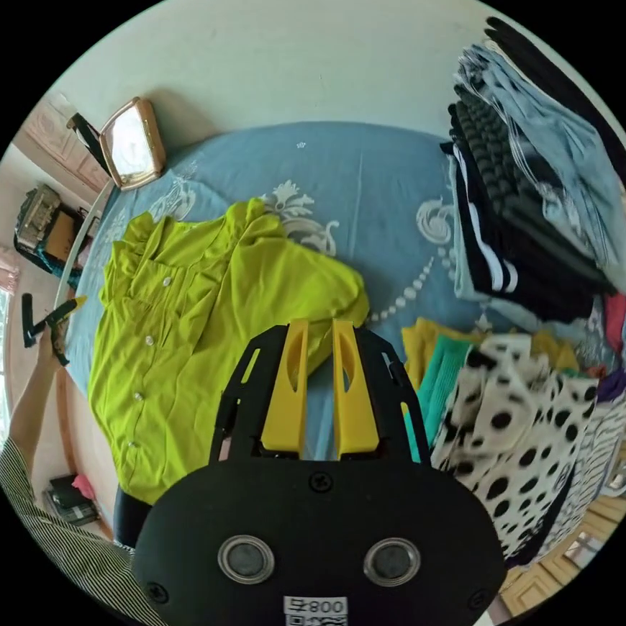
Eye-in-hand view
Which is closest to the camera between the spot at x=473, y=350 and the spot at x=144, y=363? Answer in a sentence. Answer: From the camera's viewpoint, the closer of the spot at x=473, y=350 and the spot at x=144, y=363 is the spot at x=473, y=350.
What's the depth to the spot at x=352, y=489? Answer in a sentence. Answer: In camera coordinates, the spot at x=352, y=489 has a depth of 39 mm.
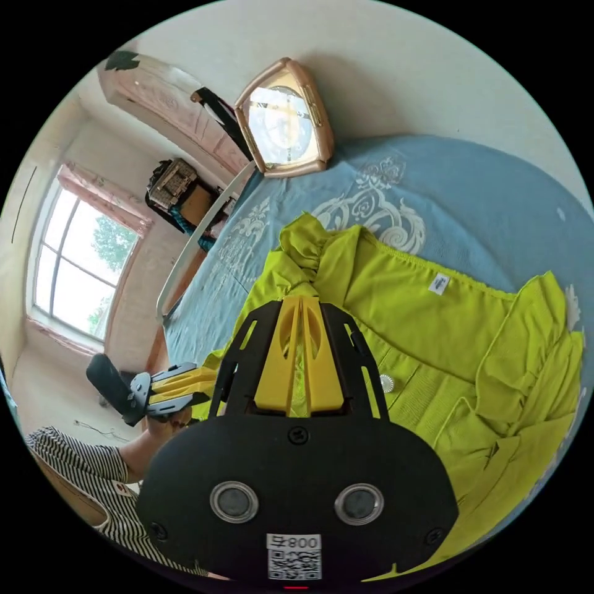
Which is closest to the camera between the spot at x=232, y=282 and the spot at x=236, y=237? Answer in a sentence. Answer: From the camera's viewpoint, the closer of the spot at x=232, y=282 and the spot at x=236, y=237 is the spot at x=232, y=282.
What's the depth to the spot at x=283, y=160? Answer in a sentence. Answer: In camera coordinates, the spot at x=283, y=160 has a depth of 504 mm.
